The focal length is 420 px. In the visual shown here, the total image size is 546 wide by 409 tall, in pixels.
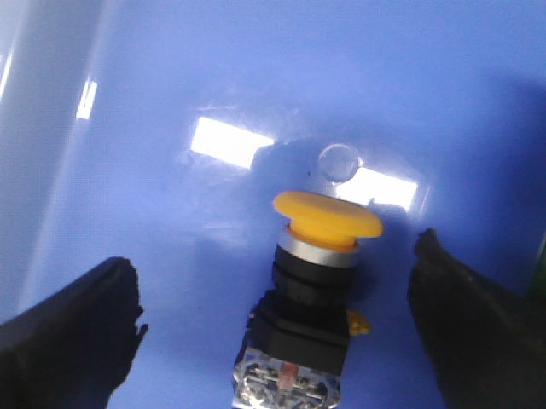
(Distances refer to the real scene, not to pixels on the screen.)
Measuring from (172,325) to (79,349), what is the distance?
0.325ft

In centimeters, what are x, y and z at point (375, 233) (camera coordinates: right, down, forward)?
(3.4, 1.6, 13.9)

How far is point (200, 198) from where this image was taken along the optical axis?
17.3 cm

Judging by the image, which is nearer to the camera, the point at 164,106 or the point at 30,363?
the point at 30,363

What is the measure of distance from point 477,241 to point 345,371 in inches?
2.87

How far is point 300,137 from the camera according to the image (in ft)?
0.551

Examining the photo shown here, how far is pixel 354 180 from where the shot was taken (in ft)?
0.545

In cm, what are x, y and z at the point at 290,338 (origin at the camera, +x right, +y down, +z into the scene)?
(0.6, 5.1, 13.8)

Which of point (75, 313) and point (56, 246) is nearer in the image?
point (75, 313)

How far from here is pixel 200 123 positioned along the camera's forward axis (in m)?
0.171

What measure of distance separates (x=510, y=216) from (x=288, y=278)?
0.090 m

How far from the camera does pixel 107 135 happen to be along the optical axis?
0.576 feet

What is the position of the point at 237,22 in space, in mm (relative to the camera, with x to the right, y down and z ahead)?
(-15, -66, 169)

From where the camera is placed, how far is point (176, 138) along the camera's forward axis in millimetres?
173

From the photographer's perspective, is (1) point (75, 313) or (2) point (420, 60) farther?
(2) point (420, 60)

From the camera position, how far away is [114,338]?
9.4 cm

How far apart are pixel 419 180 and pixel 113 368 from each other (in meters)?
0.123

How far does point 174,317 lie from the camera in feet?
0.571

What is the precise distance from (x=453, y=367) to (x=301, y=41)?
4.98 inches

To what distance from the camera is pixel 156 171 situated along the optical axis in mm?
174

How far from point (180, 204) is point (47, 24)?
0.272ft
